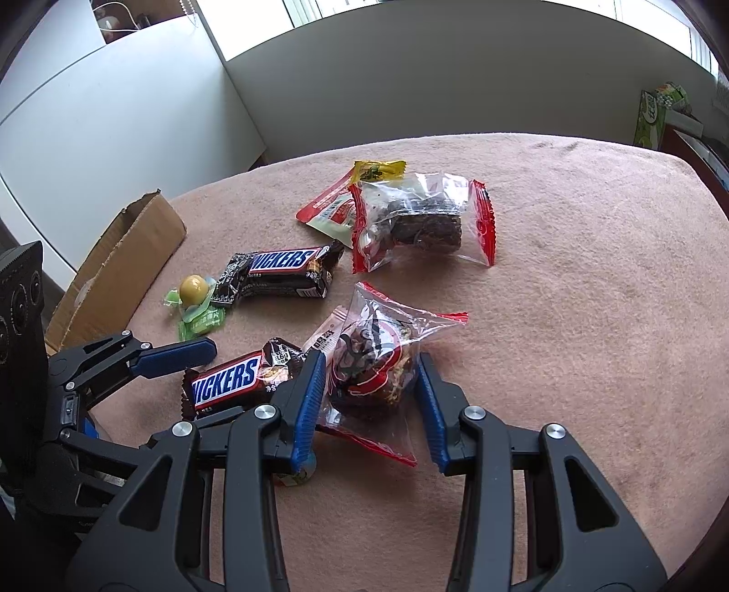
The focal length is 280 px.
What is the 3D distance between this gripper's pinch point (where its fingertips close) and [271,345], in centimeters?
5.2

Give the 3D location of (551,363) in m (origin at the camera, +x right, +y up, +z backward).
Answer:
(0.085, -0.035, -0.105)

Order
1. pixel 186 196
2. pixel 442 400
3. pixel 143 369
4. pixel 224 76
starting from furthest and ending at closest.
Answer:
1. pixel 224 76
2. pixel 186 196
3. pixel 143 369
4. pixel 442 400

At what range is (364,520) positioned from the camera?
0.087m

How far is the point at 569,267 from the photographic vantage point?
12.9 centimetres

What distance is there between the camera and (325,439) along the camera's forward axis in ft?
0.371

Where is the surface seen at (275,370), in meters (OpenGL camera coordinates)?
(-0.044, -0.041, -0.127)

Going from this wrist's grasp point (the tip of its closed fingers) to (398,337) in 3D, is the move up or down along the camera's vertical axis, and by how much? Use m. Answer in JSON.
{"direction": "up", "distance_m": 0.018}

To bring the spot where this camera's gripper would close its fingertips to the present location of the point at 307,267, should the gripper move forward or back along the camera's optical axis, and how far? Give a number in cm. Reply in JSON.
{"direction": "forward", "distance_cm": 2.7}

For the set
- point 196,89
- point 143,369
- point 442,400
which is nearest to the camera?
point 442,400

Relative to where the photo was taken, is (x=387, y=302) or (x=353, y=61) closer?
(x=387, y=302)

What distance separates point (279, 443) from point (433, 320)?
79mm

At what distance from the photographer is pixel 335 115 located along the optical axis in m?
0.625

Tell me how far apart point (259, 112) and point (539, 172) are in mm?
748

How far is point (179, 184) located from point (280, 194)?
40.2cm

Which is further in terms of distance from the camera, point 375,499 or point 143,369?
point 143,369

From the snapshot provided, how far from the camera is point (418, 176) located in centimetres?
14.2

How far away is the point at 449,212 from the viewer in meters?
0.136

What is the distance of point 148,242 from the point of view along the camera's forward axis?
0.747ft

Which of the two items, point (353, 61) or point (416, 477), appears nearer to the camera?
point (416, 477)

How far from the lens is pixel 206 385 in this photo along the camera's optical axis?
0.410 feet

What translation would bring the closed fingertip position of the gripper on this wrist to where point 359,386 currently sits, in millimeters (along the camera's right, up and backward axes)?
(-3, 2, 36)

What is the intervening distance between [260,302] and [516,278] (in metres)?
0.157

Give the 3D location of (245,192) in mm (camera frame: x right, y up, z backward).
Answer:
(-136, 108, -284)

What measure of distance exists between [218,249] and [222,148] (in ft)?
1.699

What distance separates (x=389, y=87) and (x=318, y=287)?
24.35 inches

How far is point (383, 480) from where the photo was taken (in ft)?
0.316
